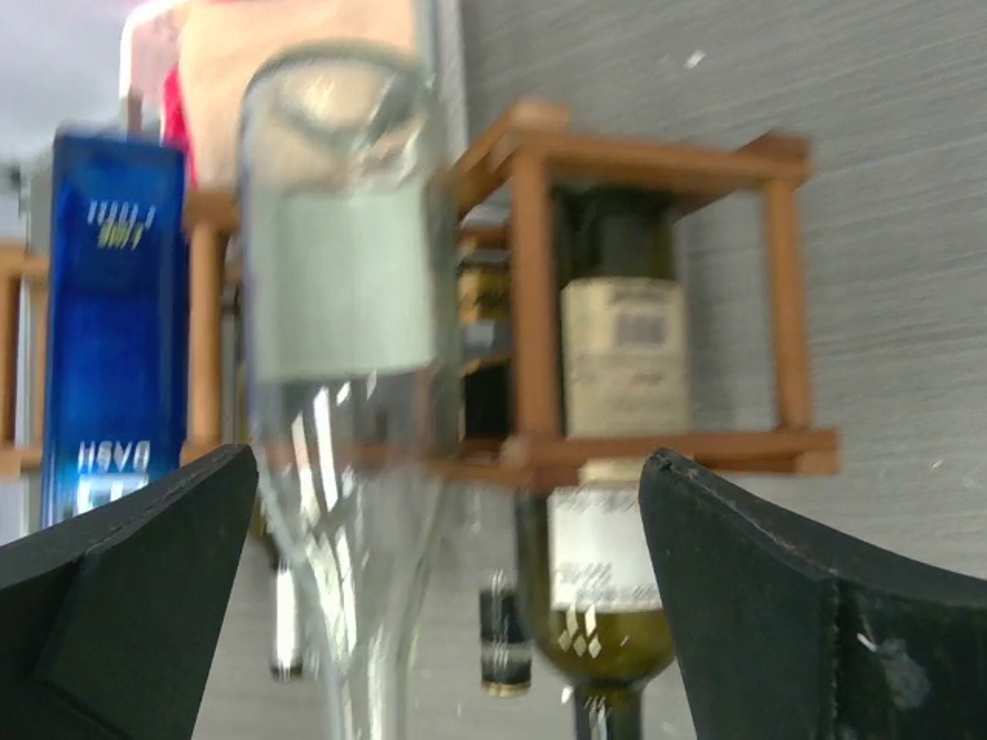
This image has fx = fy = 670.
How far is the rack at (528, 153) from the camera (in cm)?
23.7
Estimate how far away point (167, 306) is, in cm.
32.5
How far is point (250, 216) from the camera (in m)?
0.261
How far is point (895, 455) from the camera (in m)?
0.365
